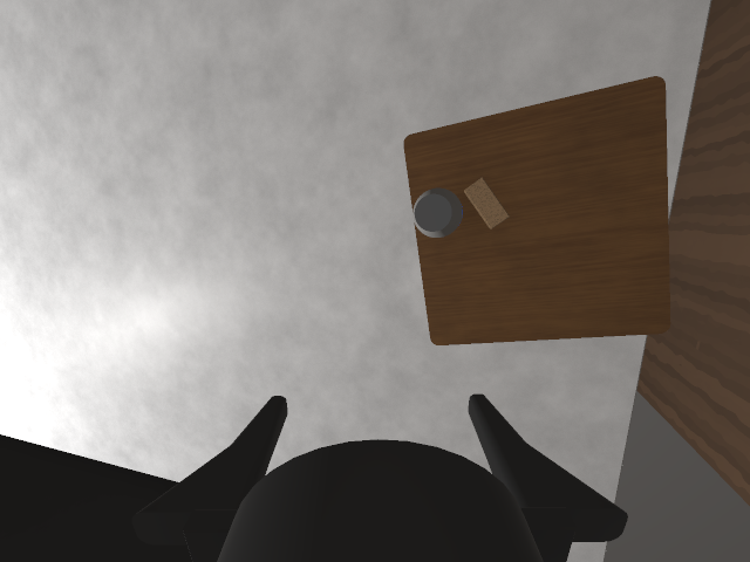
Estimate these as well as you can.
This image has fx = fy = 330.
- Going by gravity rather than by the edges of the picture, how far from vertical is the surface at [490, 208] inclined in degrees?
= 90
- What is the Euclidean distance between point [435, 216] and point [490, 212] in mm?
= 119
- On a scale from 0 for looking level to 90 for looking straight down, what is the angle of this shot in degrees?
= 71
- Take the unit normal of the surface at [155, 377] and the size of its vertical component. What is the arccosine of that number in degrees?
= 0
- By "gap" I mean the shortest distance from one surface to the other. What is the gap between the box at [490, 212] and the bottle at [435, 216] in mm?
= 10
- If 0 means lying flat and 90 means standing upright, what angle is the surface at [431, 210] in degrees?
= 0
